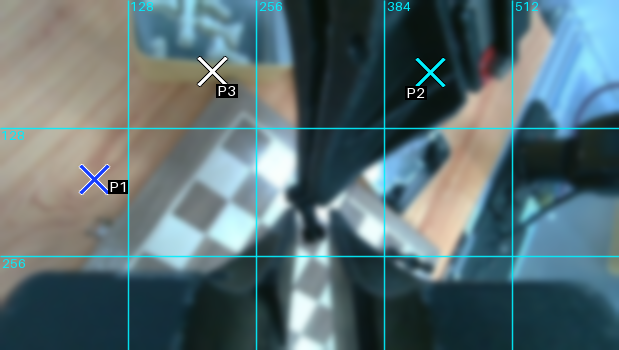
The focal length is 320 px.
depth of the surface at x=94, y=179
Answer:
22.6 cm
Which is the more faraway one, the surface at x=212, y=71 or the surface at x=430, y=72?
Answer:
the surface at x=212, y=71
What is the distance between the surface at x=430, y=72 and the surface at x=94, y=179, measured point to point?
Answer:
23.3 cm
